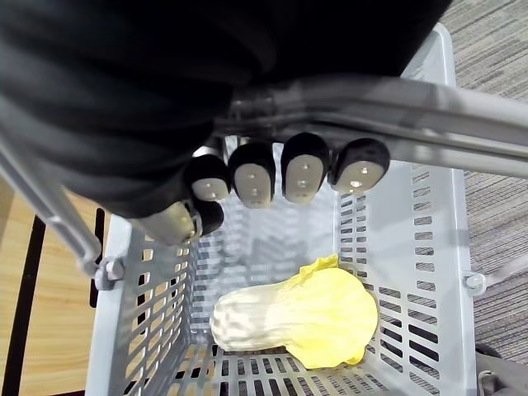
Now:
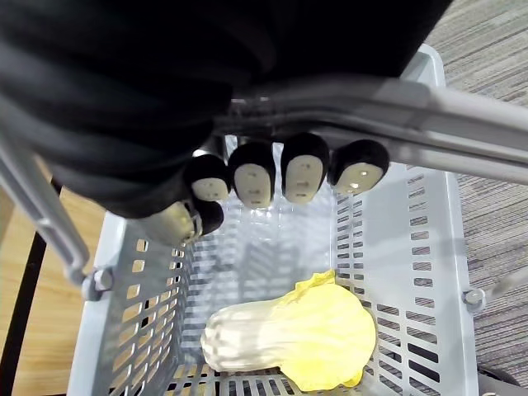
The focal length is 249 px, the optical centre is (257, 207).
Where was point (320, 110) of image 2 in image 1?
on the gripper
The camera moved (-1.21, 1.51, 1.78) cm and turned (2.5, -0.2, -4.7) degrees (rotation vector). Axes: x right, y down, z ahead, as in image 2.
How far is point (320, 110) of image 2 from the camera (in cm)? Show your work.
Match in image 1: it moves with the camera, so can't triangulate
Depth ≈ 7.4 cm
